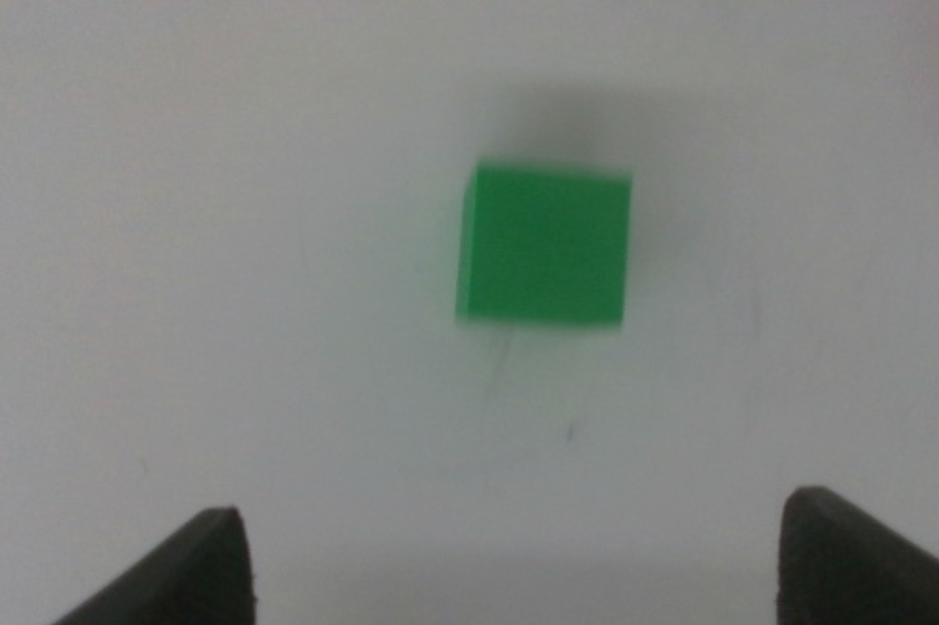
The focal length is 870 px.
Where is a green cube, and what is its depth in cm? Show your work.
Position in the image: (545, 244)
Endpoints: (460, 240), (627, 252)
Size in pixels = sqrt((627 - 460)^2 + (252 - 240)^2) = 167 px
Actual size: about 5.2 cm
Depth = focal length * actual size / size in pixels = 870 * 5.2 / 167 = 27.1 cm
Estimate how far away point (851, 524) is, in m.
0.103
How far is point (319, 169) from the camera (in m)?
0.312
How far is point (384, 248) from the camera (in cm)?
31.4
